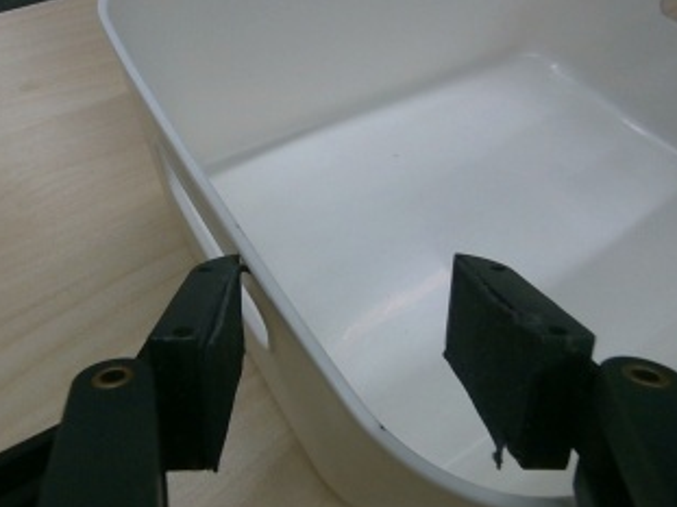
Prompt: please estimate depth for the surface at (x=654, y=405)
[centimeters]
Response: 6.3 centimeters

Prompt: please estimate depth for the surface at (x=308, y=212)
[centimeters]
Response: 22.1 centimeters

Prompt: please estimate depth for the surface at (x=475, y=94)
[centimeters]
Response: 29.1 centimeters

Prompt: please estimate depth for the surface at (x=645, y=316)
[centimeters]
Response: 21.5 centimeters

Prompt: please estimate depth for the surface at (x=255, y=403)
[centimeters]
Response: 17.2 centimeters

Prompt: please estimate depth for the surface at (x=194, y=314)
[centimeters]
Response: 7.4 centimeters

